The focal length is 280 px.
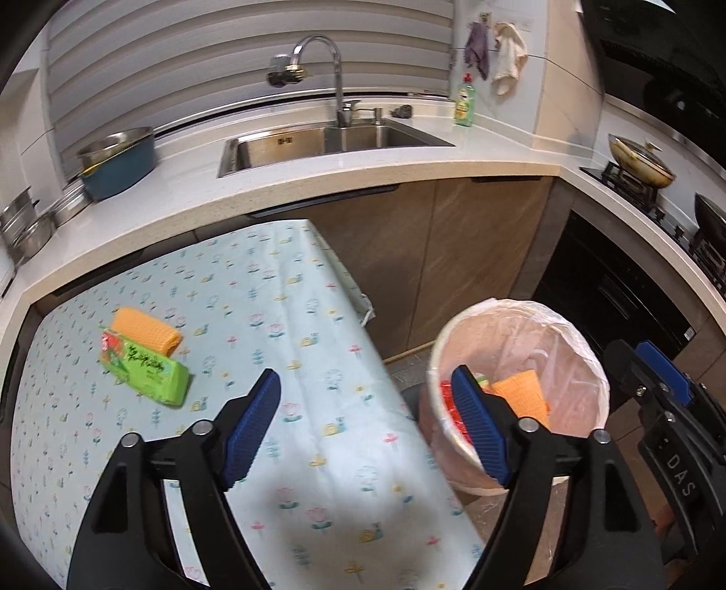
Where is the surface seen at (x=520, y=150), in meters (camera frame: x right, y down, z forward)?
(0.498, -0.458, 0.701)

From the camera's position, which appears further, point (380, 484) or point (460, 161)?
point (460, 161)

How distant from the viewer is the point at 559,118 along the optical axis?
691 millimetres

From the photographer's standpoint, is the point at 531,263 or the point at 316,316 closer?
the point at 316,316

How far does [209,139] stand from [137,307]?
714mm

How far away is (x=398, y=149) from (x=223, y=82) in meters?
0.693

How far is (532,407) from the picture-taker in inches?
11.60

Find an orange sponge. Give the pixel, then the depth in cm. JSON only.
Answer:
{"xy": [524, 395], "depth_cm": 30.5}

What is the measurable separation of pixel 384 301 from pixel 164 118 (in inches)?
39.06

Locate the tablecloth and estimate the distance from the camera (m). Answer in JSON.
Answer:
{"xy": [272, 295], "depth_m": 0.331}

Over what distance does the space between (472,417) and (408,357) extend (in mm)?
1032

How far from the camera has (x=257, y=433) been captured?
0.083m

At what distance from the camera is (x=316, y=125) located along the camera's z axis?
821mm

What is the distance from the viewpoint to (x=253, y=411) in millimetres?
82

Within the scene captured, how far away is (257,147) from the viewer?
769 mm

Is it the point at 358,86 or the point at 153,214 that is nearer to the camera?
the point at 153,214

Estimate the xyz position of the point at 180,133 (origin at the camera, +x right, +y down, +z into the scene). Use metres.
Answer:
(-0.628, -0.552, 0.687)

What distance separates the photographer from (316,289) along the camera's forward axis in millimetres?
338

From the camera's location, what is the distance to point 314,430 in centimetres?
21.6
